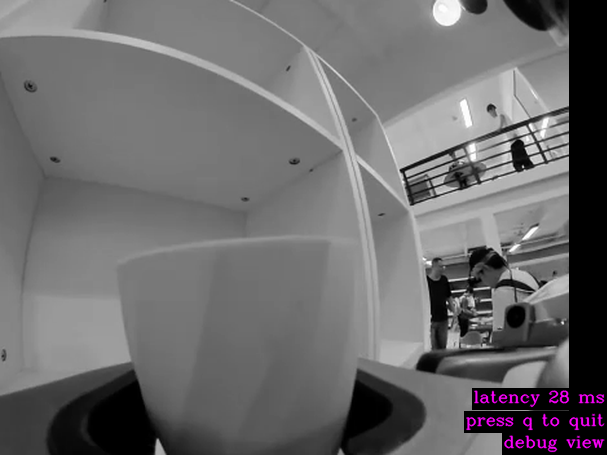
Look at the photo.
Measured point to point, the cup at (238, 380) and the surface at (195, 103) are 8.5 in apart.
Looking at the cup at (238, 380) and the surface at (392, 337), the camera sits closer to the cup at (238, 380).
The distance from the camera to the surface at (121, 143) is 7.1 in.
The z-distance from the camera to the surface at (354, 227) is 9.0 in.
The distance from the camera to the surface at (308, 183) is 11.7 in.
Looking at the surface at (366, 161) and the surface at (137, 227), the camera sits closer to the surface at (137, 227).
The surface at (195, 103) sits 6.5 in from the camera.
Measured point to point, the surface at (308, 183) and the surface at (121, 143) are 10.1 in apart.
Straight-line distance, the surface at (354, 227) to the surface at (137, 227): 12.4 in.
